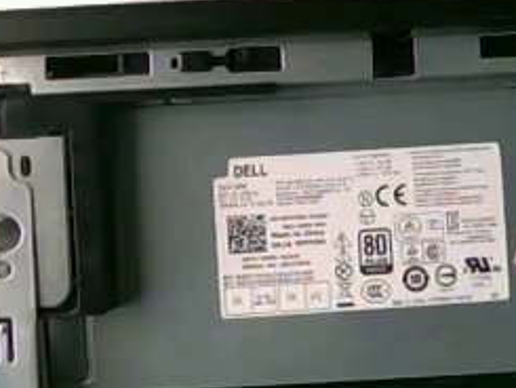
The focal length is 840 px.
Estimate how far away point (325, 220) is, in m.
0.223
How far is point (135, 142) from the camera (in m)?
0.222
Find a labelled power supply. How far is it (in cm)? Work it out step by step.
Position in the image: (323, 239)
Edge pixels: (296, 92), (311, 380)
Apparent size = √((311 − 296)² + (380 − 92)²) = 288 px
Physical size ≈ 7.7 cm
Distance = focal length × physical size ÷ apparent size = 840 × 7.7 ÷ 288 = 22.5 cm
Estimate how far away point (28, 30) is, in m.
0.209
